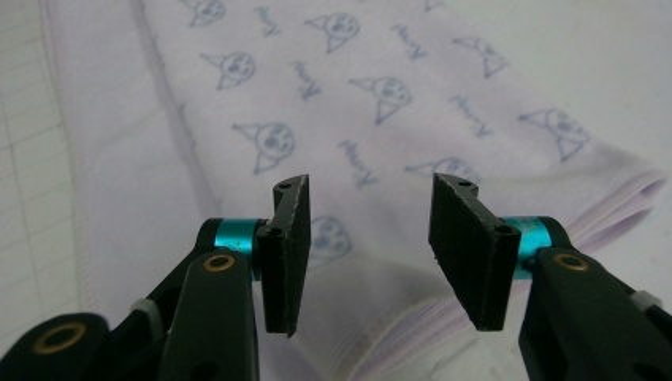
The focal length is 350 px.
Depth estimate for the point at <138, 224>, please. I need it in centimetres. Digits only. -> 15.4
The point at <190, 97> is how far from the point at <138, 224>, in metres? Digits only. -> 0.072
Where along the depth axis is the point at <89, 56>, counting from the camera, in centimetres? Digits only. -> 20.6
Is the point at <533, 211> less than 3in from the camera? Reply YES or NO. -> NO
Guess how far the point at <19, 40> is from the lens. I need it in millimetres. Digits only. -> 215
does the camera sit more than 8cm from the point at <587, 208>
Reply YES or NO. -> YES
